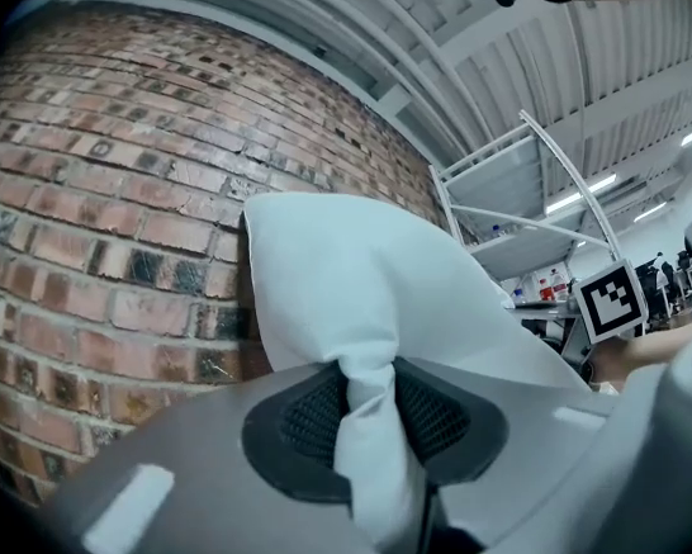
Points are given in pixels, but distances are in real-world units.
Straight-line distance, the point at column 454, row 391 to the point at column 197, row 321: 303 millimetres.
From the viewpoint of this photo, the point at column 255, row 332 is 279 millimetres away.
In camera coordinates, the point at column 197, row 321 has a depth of 233 millimetres.
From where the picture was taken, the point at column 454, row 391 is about 63 millimetres away.
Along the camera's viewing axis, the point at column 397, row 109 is 1085 millimetres out.
